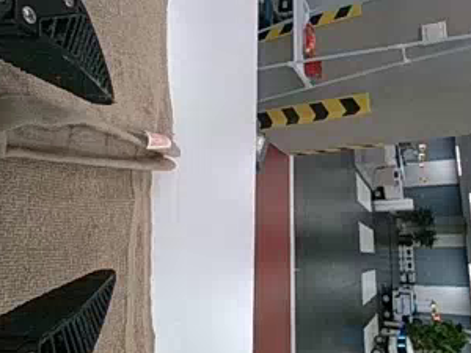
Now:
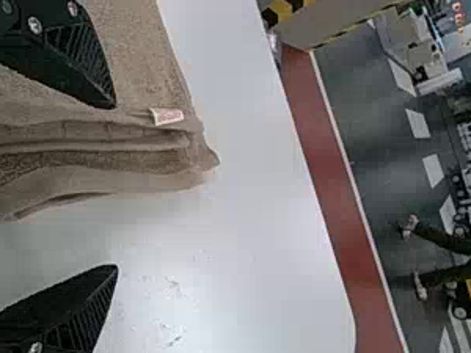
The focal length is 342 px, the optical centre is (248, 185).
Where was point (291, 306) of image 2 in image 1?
out of view
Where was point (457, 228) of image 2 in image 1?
[376, 350]
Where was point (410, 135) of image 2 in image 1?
[357, 247]
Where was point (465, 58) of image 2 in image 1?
[419, 190]
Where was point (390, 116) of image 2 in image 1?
[343, 225]
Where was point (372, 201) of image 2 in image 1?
[306, 311]
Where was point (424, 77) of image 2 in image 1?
[382, 197]
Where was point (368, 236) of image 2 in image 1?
[291, 348]
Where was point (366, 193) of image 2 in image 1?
[302, 302]
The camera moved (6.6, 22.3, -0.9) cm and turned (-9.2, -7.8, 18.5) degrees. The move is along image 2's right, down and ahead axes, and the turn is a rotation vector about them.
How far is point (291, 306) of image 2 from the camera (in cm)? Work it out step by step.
In image 1: out of view, so can't triangulate
Depth by eye ~ 35.4 cm
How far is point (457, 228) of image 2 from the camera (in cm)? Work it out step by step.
In image 1: (376, 350)
Lens distortion: small
Without the rotation = (376, 350) rotated by (9.2, 7.8, -18.5) degrees = (462, 240)
Shift in y = 240 - 228 = 12 px
Pixels from centre = 240 - 185 = 55 px
Depth = (focal length * move down - pixels from centre * move ahead) / shift = (342 * 22.3 - 55 * (-0.9)) / 12 = (7626.6 - (-49.5)) / 12 = 7676.1 / 12 = 639.7 cm
